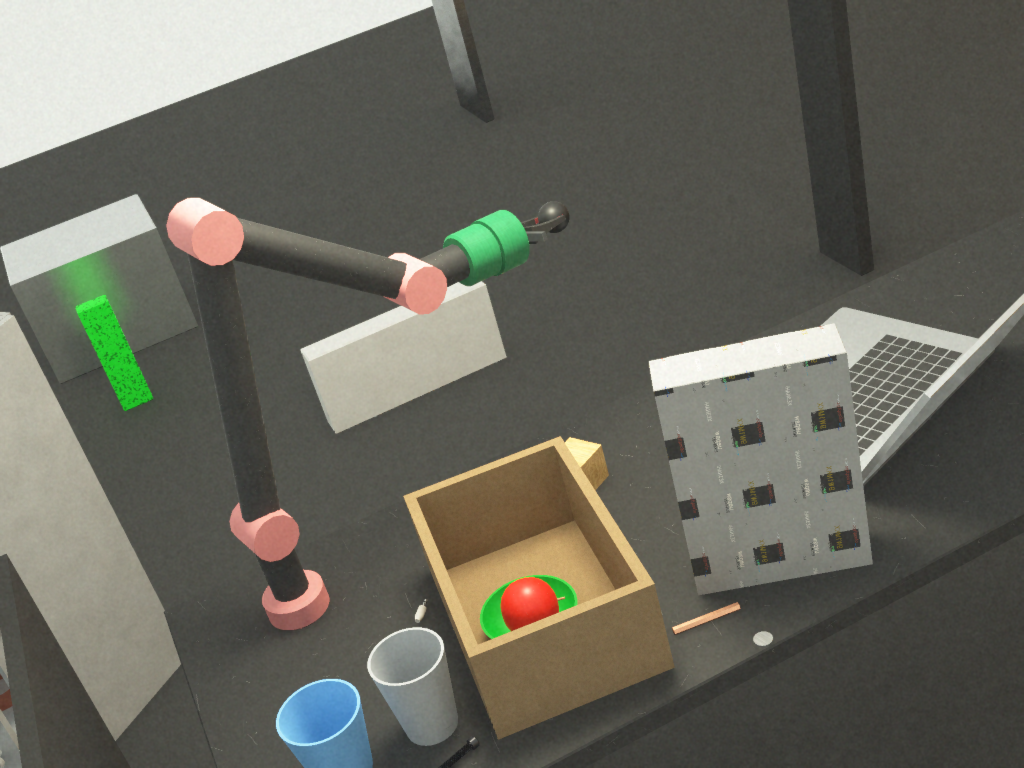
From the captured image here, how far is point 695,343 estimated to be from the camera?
10.113 feet

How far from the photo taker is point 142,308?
3.67 meters

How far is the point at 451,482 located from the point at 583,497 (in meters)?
0.17

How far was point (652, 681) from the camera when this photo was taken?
1.40m

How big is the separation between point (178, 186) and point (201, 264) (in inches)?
137.20

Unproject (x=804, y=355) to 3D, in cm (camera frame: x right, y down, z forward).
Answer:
(29.1, -2.8, 132.9)

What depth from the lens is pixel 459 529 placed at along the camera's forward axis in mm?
1603

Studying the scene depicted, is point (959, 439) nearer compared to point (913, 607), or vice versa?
point (959, 439)

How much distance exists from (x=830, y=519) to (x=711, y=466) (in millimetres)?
151

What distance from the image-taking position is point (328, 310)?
365.8 cm

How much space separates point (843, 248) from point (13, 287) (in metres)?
2.12

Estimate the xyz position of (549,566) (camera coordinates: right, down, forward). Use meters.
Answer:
(0.045, 0.217, 1.586)

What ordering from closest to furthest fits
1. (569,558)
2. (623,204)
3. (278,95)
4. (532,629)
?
(532,629)
(569,558)
(623,204)
(278,95)

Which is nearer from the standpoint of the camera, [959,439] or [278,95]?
[959,439]

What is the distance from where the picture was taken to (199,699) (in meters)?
1.54

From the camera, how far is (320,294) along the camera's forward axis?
375.1 centimetres

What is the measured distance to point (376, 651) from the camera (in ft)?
4.55
